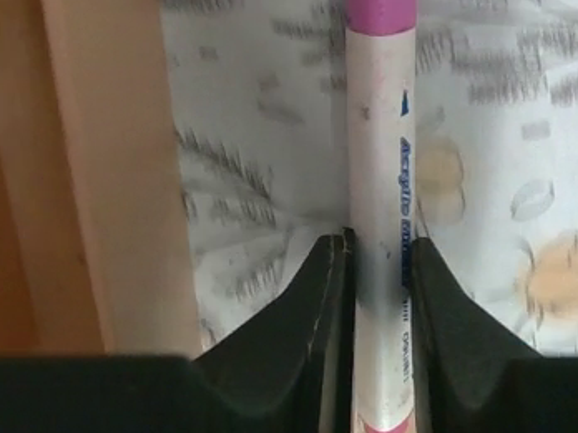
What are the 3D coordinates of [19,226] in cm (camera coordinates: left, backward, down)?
(5.2, -15.0, 0.2)

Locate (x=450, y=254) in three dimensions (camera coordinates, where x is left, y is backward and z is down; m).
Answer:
(-0.035, -0.150, 0.008)

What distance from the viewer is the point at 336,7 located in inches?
5.12

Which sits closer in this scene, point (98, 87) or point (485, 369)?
point (485, 369)

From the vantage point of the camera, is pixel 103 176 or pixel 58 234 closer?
pixel 103 176

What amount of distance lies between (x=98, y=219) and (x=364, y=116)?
0.048m

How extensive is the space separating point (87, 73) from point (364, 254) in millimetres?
62

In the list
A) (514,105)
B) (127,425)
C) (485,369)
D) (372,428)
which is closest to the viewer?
(127,425)

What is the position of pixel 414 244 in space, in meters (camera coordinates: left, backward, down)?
(-0.024, -0.134, 0.005)

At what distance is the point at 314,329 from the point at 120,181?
4.2cm

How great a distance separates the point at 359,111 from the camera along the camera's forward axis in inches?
4.94

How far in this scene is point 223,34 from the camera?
135 millimetres

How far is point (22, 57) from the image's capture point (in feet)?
0.452

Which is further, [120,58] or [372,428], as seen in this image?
[372,428]

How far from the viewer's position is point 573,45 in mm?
127

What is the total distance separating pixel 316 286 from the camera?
0.112 meters

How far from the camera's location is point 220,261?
15.8 centimetres

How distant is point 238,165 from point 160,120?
0.019m

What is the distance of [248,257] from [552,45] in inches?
3.01

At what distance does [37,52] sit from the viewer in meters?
0.137

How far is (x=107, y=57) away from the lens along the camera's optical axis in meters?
0.110

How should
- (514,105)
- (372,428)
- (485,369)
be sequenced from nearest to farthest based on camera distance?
1. (485,369)
2. (514,105)
3. (372,428)
